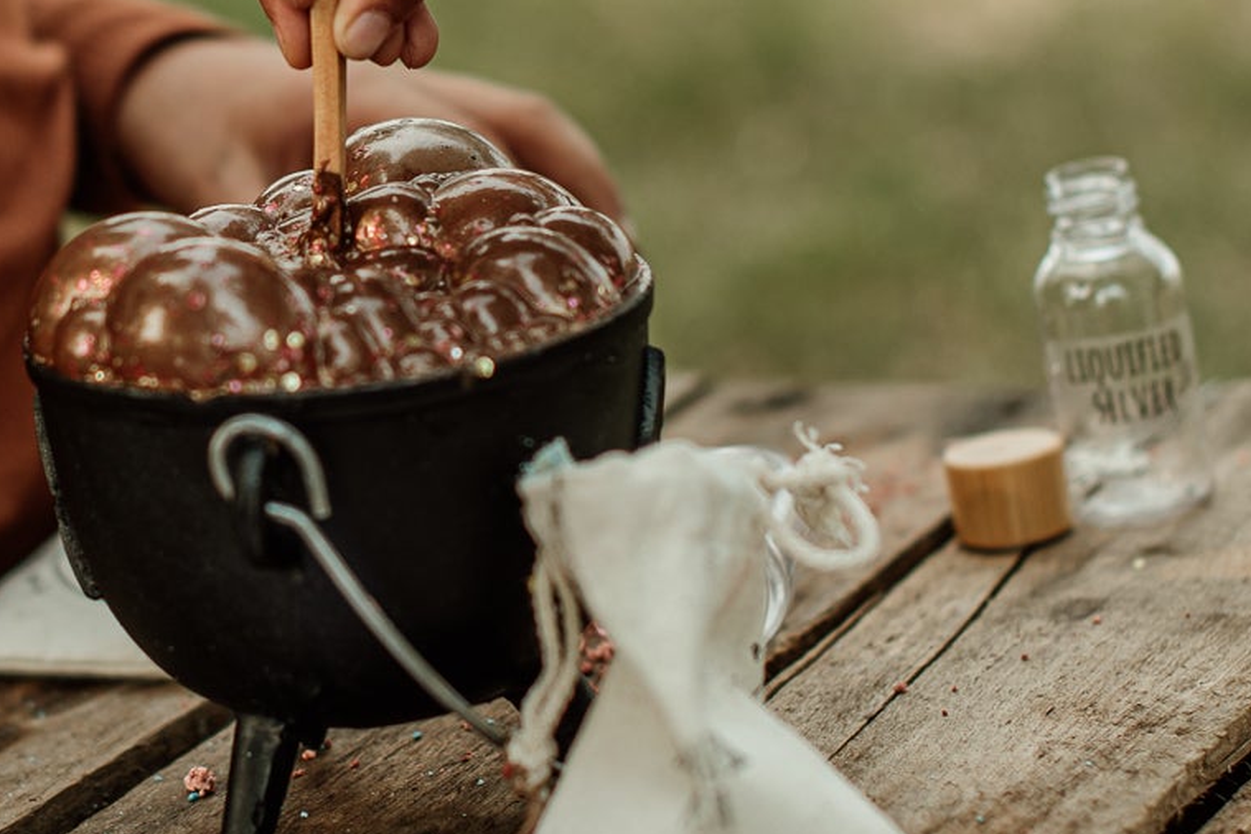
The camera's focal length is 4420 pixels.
viewer distance to the white drawstring pouch @ (691, 719): 0.831 m.
the wooden stirring stick @ (328, 65) depth value: 0.924 m.
how much farther the glass bottle @ (1119, 351) is than the spot at pixel (661, 618): 0.233 m.
depth to the spot at pixel (333, 496): 0.846 m.
the spot at pixel (444, 783) z distance from camera: 0.933 m.
lens-to-spot at pixel (663, 805) distance: 0.835 m.
